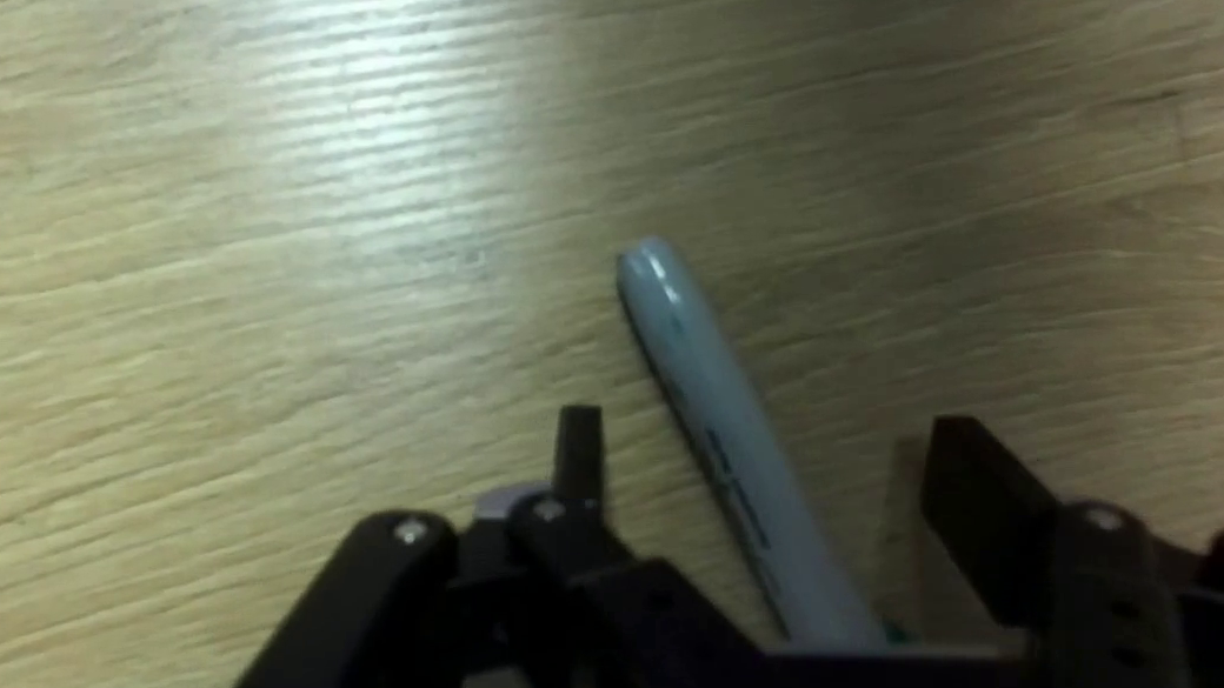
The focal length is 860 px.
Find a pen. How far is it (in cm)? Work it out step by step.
Pixel: (823, 609)
Endpoints: (708, 474), (776, 437)
Size in pixels = √((776 - 708)² + (474 - 437)²) = 77 px
True size ≈ 1.5 cm
Depth = focal length · true size / size in pixels = 860 · 1.5 / 77 = 16.8 cm
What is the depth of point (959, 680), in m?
0.092
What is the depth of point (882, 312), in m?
0.186
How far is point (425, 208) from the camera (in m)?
0.177
